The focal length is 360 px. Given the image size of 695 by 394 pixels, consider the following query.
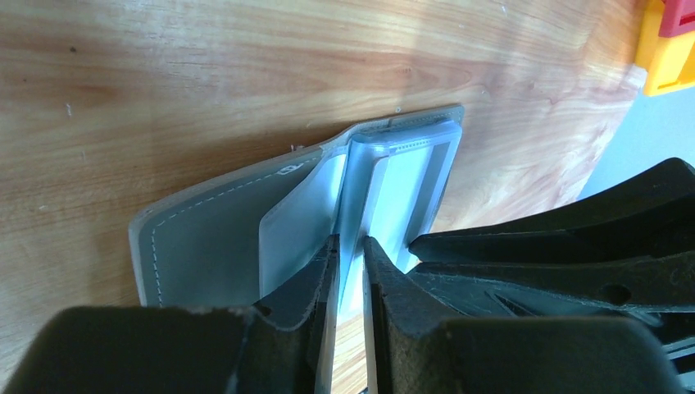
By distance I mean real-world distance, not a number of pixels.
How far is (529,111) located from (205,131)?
0.747 feet

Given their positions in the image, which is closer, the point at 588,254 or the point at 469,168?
the point at 588,254

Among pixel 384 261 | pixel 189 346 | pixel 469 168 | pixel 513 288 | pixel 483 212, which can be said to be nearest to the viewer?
pixel 189 346

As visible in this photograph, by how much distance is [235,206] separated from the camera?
0.359ft

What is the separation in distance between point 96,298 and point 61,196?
0.033m

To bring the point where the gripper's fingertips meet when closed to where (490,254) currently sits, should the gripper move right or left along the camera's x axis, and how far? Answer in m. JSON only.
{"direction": "right", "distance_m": 0.065}

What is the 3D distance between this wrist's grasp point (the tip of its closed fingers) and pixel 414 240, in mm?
45

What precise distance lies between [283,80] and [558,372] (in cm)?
9.7

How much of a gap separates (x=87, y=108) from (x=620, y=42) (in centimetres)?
40.2

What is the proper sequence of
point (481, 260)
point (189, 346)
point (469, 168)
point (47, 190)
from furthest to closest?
point (469, 168)
point (481, 260)
point (47, 190)
point (189, 346)

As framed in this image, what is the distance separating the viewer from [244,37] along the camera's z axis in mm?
90

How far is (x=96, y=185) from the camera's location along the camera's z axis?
8.3 centimetres

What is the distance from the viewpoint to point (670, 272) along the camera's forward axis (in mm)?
124

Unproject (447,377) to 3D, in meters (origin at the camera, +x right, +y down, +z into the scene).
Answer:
(0.008, 0.016, 0.032)

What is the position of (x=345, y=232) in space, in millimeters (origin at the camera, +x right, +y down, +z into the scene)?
(-3, 13, 144)

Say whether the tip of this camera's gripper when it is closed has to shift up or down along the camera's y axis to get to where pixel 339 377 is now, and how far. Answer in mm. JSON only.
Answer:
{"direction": "down", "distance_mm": 109}

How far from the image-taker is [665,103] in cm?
53.5

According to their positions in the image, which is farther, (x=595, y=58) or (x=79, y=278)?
(x=595, y=58)

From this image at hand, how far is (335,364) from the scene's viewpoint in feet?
0.772

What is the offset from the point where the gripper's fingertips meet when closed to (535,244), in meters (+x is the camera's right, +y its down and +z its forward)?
(0.084, 0.002, 0.010)

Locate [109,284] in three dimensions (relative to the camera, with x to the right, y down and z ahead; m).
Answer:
(-0.068, 0.023, 0.098)

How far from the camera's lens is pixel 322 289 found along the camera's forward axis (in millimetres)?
89

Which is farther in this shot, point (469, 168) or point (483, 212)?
point (483, 212)

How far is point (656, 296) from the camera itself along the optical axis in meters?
0.121

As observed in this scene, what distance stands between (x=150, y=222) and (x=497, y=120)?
20.0cm

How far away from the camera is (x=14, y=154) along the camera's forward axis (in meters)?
0.070

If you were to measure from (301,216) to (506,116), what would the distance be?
0.164m
